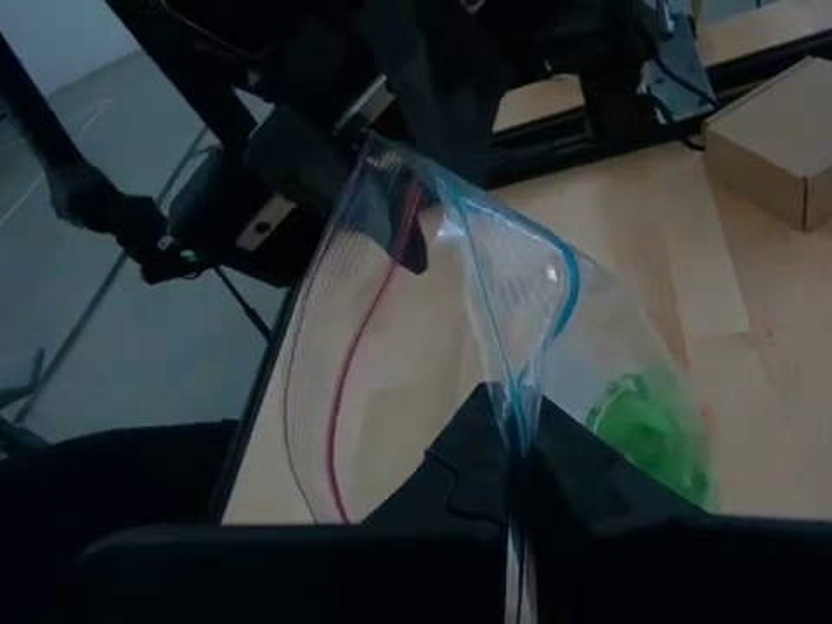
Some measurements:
fingertip move to the small cardboard box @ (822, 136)	Right: 25.1 cm, up: 3.6 cm, forward: 31.2 cm
